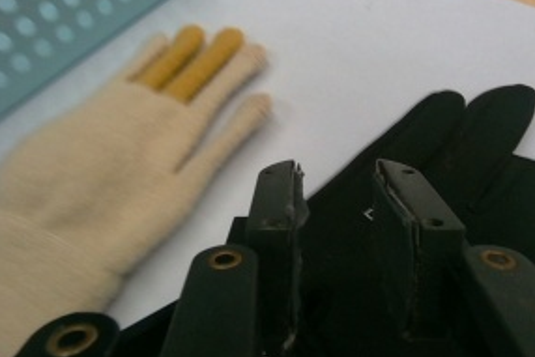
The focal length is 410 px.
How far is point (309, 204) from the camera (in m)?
0.19
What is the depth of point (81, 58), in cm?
25.9
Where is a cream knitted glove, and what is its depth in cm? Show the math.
Position in the image: (100, 182)
Edges: (40, 130), (161, 238)
Size in pixels = √((161 - 40)² + (238 - 130)²) = 162 px
Actual size ≈ 7.7 cm
Distance from the camera = focal length · actual size / size in pixels = 410 · 7.7 / 162 = 19.5 cm
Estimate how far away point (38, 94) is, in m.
0.25
